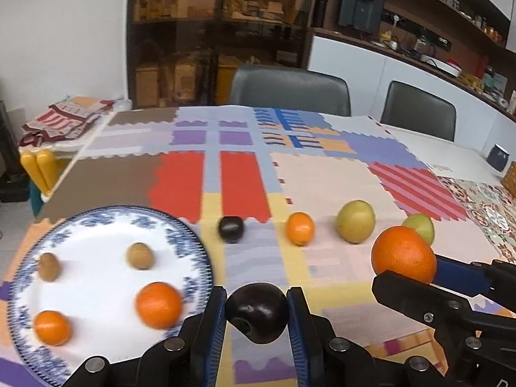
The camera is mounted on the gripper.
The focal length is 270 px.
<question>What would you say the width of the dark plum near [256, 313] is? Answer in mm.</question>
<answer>28</answer>
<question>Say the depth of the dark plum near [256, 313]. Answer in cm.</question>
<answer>11.0</answer>
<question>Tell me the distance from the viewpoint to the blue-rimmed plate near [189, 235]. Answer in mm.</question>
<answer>272</answer>
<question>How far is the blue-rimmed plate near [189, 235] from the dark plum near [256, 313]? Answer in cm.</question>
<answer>17.8</answer>
